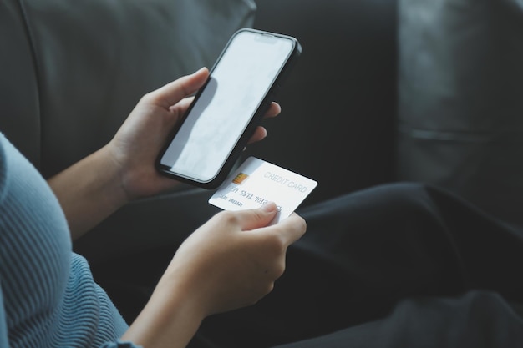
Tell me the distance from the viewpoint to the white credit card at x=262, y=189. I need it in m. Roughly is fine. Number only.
0.76
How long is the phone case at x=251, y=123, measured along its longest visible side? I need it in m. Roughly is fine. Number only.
0.14
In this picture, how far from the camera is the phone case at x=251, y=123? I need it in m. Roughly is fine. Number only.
0.80
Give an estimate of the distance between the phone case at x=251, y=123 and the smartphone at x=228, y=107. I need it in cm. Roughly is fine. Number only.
3
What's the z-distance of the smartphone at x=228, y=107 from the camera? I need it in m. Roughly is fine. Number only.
0.82
